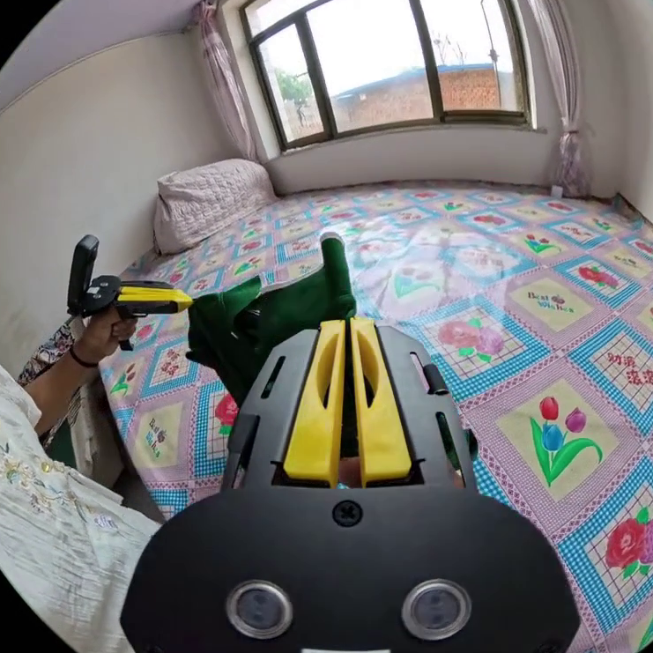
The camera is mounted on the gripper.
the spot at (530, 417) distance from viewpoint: 0.328 metres
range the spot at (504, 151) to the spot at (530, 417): 1.706 metres
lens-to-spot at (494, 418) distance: 0.357 metres
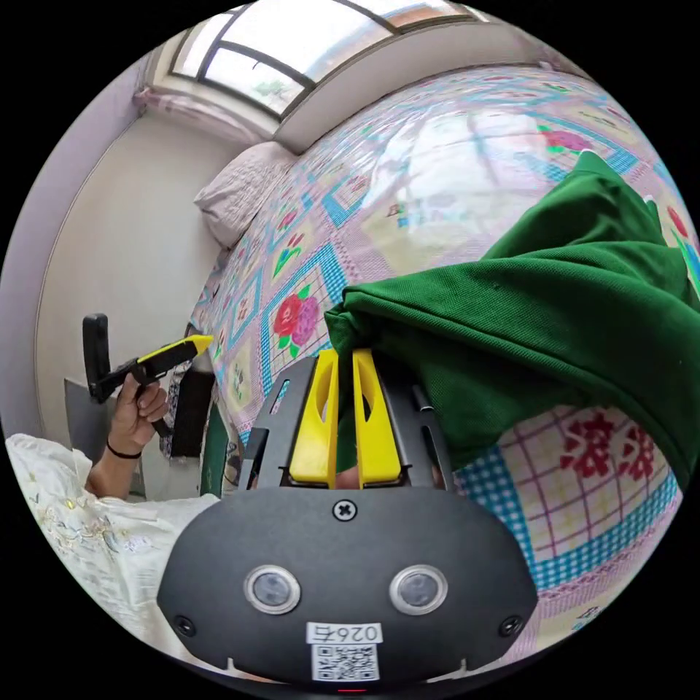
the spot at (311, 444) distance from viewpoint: 0.069 metres
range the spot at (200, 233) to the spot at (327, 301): 2.242 metres
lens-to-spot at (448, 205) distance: 0.149 metres
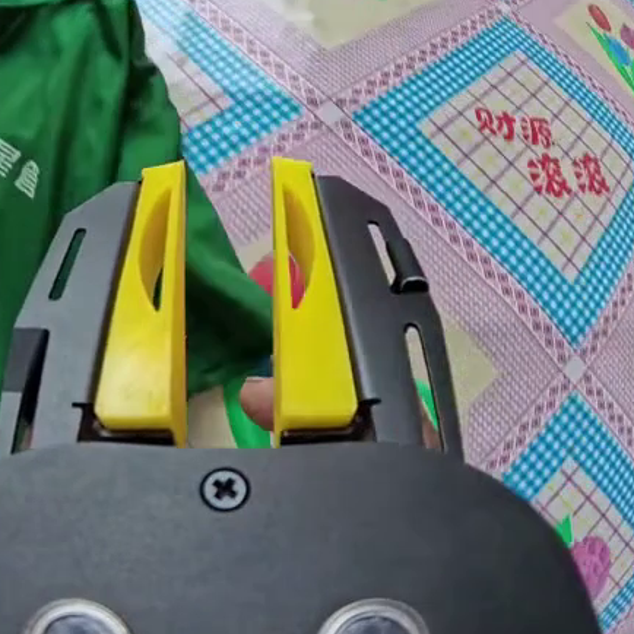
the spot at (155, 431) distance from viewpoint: 0.066 metres
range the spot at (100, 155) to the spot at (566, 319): 0.370 metres
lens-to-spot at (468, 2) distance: 0.346 metres
